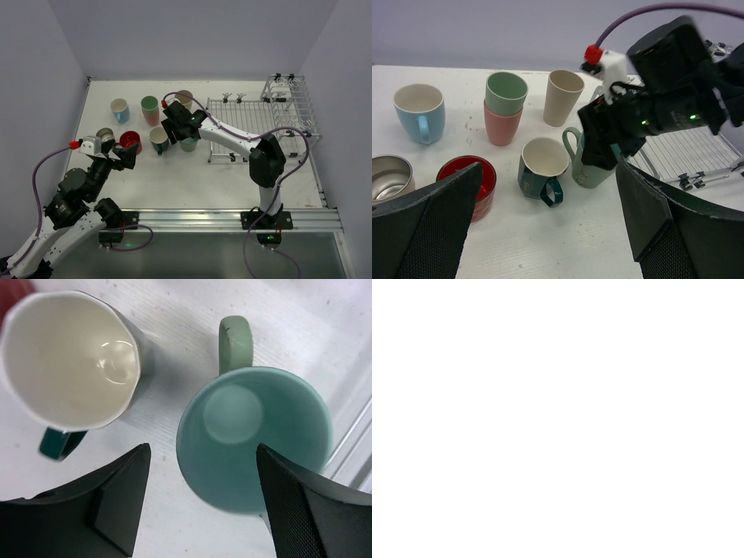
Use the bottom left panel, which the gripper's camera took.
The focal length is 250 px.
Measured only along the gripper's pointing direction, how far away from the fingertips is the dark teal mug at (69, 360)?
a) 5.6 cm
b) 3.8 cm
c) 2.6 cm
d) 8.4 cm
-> a) 5.6 cm
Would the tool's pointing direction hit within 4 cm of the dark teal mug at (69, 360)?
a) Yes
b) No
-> b) No
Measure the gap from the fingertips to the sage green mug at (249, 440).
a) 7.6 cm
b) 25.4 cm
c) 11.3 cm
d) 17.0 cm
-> c) 11.3 cm
